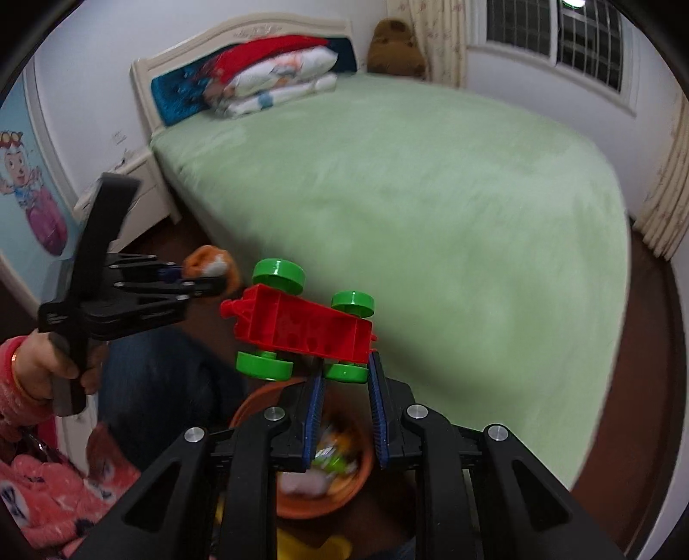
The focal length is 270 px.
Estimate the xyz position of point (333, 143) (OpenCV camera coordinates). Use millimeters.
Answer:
(-29, -336, 500)

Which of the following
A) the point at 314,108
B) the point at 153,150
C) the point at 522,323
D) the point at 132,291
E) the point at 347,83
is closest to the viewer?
the point at 132,291

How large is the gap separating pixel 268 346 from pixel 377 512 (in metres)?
0.636

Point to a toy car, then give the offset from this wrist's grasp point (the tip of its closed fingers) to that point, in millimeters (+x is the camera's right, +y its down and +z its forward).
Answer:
[301, 327], offset (-19, -26, -28)

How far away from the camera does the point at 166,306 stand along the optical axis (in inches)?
6.28

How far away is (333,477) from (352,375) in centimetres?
44.8

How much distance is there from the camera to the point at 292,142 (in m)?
0.535

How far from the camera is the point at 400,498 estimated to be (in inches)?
19.57

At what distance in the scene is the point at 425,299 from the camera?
0.747 feet

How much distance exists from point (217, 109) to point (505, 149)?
4.658ft

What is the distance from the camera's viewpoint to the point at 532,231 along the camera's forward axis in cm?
27.8

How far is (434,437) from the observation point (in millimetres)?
64

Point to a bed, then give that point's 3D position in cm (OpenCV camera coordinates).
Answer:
(409, 194), at (8.5, -14.3, 33.5)

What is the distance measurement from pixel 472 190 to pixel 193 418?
56.5 centimetres

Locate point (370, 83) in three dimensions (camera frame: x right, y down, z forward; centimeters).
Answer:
(15.2, -138.4, 128.2)

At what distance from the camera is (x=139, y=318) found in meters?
0.142

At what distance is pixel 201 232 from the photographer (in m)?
1.218

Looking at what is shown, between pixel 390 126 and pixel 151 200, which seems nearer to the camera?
pixel 390 126

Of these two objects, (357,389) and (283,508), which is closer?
(357,389)
